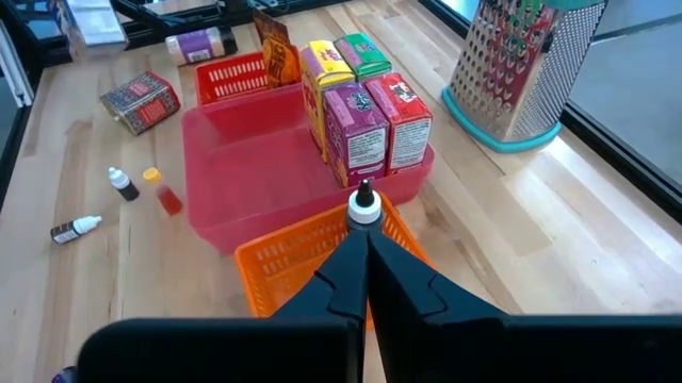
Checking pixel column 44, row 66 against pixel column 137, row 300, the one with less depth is pixel column 137, row 300.
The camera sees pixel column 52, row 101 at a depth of 56 cm.
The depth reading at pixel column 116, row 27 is 35 cm.
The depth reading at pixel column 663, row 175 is 39 cm.
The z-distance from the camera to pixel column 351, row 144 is 31 cm.
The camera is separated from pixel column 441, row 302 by 6 cm.
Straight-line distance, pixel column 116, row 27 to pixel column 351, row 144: 27 cm.
